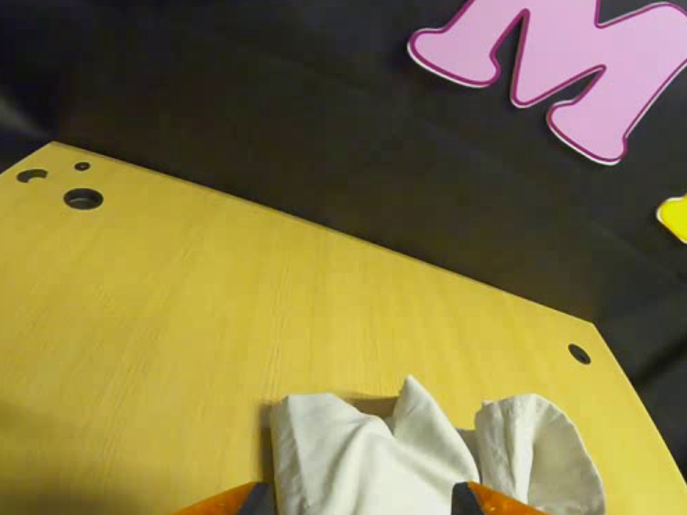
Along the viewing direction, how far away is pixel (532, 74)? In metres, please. It's about 0.422 m away.
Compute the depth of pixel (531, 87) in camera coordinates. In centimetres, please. 43.6 cm or so.
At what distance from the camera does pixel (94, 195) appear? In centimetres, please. Approximately 54.8 cm.
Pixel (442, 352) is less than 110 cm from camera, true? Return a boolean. True
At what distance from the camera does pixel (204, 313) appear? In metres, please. 0.470 m or so.
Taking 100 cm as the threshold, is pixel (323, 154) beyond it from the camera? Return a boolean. False
